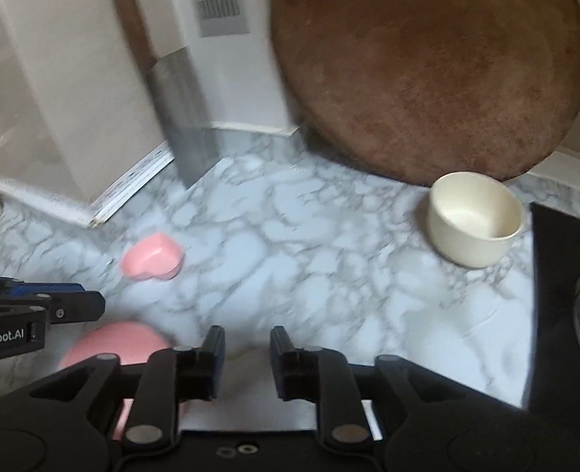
Tell me the distance between the cream bowl at (474, 224) and pixel (98, 16). (Unit: cm)
Answer:
51.7 centimeters.
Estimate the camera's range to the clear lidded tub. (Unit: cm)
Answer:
I'd need a view that shows the clear lidded tub, and this one doesn't.
What's the z-distance of the large round wooden board at (425, 59) from the camera? (Unit: cm)
Answer:
33.3 centimeters.
Checking: how far is pixel (413, 176) from my camera right now? (Unit: cm)
Answer:
45.3 centimeters.
Which is farther from the spot the photo was taken from, pixel (336, 152) or pixel (341, 349)?
Answer:
Pixel (336, 152).
Where in the image can you see a pink heart-shaped dish?
Answer:
(153, 256)
